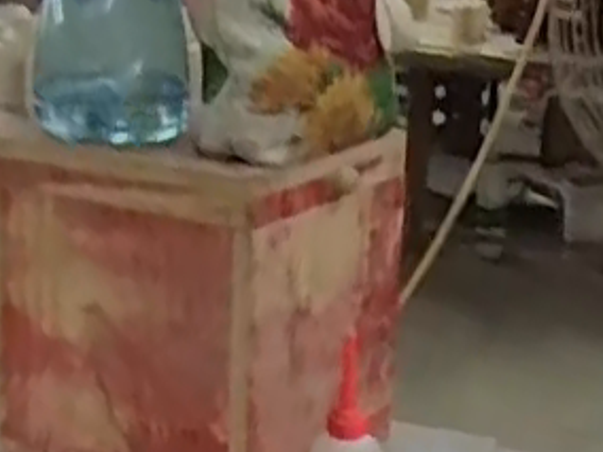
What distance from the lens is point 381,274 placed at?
1051 mm

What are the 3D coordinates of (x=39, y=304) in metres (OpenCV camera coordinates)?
(-0.201, 0.060, 0.943)

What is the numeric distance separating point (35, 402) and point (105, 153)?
0.222 meters

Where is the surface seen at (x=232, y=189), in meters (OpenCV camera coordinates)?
(-0.048, -0.025, 0.845)

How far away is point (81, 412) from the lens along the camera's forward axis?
947mm

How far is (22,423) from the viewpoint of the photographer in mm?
989

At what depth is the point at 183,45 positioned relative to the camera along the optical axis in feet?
3.106

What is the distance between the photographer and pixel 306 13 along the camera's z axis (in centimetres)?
87.3

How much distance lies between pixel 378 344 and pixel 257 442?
20.8cm

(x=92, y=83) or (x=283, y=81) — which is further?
(x=92, y=83)

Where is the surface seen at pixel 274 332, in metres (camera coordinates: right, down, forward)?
(-0.019, 0.077, 0.878)

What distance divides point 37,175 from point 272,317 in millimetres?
211

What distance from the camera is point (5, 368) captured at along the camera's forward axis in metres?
0.985

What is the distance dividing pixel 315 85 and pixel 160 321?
8.16 inches

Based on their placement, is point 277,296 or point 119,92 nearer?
point 277,296

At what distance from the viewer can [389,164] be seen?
3.324ft

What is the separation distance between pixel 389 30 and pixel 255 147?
0.529 feet

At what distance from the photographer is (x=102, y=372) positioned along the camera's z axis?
0.923 m

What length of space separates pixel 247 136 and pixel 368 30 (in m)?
0.142

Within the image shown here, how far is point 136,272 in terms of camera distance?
2.926ft
